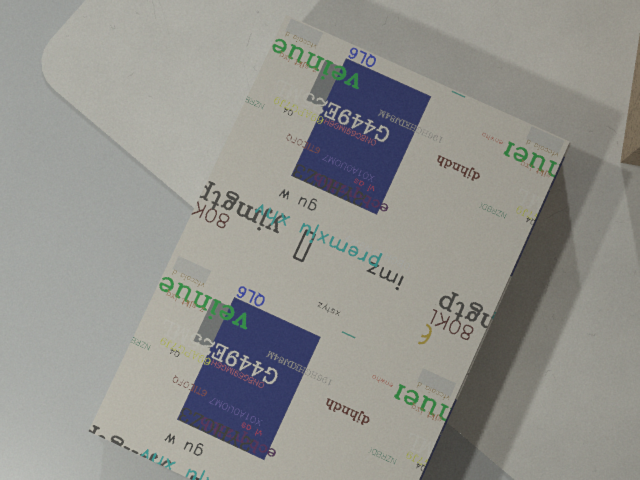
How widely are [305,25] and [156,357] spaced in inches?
6.26

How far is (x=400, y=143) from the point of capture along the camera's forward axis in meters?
0.60

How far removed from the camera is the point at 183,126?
24.94 inches

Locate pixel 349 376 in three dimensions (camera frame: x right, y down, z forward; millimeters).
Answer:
(13, 58, 592)

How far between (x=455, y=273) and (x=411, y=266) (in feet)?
0.06

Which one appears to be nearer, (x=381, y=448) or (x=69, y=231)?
(x=381, y=448)

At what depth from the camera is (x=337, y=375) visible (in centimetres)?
59.2

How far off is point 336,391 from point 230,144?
0.12m

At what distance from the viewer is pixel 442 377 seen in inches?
23.30

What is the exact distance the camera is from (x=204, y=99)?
635 mm

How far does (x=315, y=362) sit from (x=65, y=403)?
0.12 meters

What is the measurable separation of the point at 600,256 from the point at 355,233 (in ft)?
0.38

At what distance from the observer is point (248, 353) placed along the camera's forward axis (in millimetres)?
593

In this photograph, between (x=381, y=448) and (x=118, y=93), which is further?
(x=118, y=93)

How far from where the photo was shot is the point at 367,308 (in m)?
0.59

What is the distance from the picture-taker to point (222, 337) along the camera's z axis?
594 millimetres

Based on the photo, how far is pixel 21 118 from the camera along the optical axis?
635 mm

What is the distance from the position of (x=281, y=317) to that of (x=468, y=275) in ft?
0.27

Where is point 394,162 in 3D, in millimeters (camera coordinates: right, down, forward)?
(32, -34, 603)

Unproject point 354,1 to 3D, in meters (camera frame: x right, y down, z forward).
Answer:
(0.016, -0.110, 0.640)
